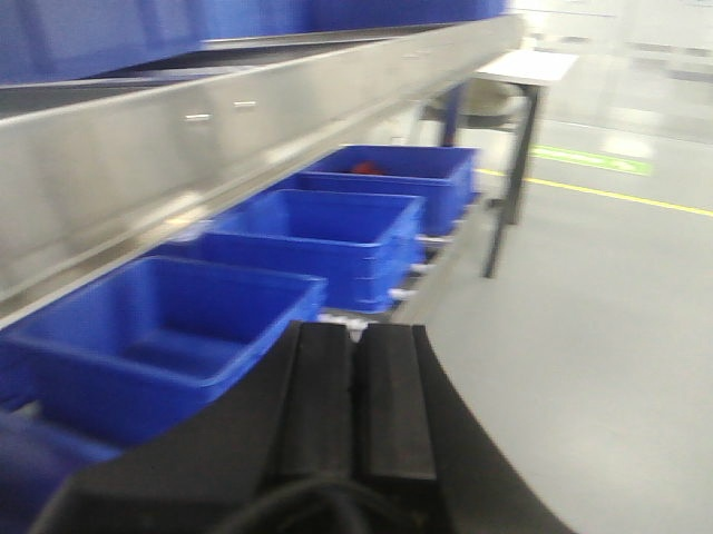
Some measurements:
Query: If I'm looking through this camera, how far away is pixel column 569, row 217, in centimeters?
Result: Somewhere near 301.8 centimeters.
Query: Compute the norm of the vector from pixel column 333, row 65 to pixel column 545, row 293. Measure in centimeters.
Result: They're about 192.2 centimeters apart.
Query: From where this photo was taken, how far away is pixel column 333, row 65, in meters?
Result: It's 0.575 meters away.
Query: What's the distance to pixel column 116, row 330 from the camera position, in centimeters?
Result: Depth: 102.7 centimeters.
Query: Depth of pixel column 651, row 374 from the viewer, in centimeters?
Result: It's about 185.5 centimeters away.
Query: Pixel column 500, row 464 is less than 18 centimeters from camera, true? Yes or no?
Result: yes
